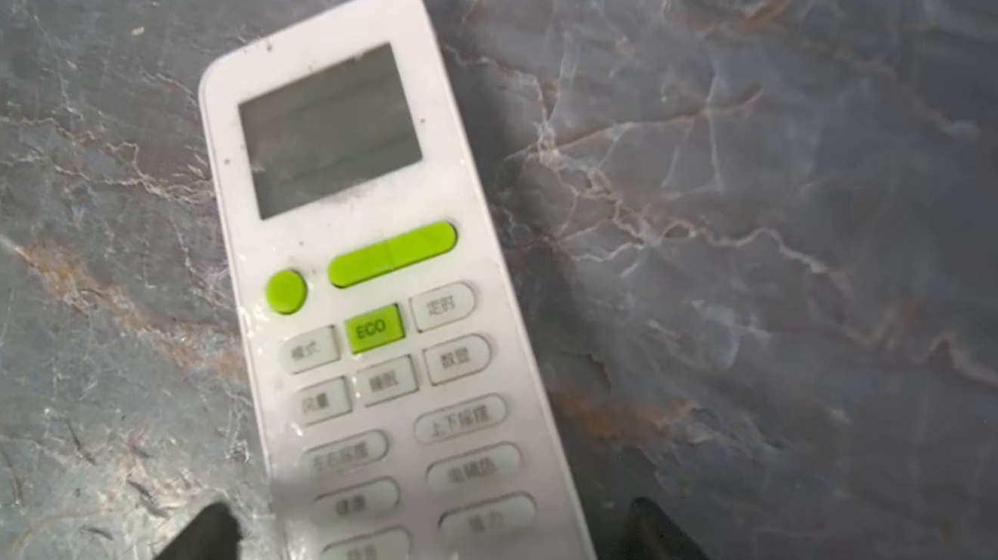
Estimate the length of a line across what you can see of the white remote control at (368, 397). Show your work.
Actual size ≈ 5.3 cm
Endpoints: (260, 430), (530, 348)
Apparent size = √((530 − 260)² + (430 − 348)²) = 282 px
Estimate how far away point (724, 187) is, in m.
0.106
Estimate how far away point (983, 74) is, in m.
0.100
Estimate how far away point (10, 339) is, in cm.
13.4
